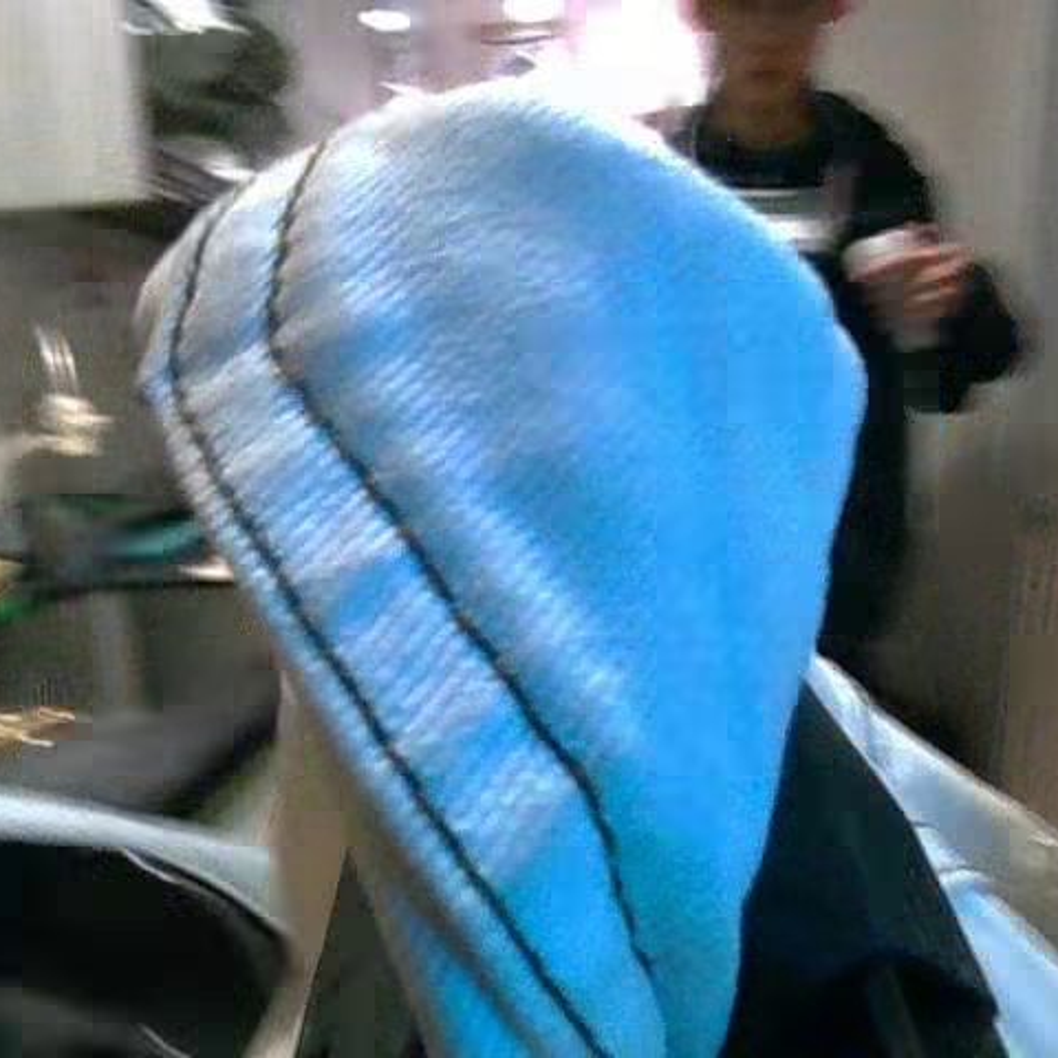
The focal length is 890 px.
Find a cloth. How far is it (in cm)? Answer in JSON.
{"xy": [508, 419], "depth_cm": 6.1}
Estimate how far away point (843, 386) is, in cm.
7.3
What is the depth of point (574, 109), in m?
0.06
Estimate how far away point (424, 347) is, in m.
0.06
